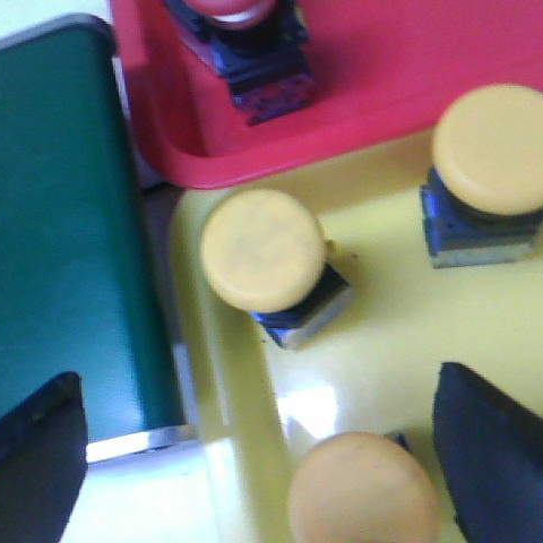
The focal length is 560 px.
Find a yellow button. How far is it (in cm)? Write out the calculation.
Pixel: (505, 141)
Edges: (505, 85), (505, 214)
Span in the image = 214 - 85 = 129 px
True span ≈ 3.8 cm
Distance from the camera = focal length * true span / span in the image = 560 * 3.8 / 129 = 16.5 cm
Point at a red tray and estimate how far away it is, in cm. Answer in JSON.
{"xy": [391, 61], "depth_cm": 25.9}
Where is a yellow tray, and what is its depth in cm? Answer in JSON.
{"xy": [535, 322], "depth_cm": 21.6}
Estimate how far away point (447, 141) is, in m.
0.162
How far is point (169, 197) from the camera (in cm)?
26.3
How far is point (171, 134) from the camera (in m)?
0.240
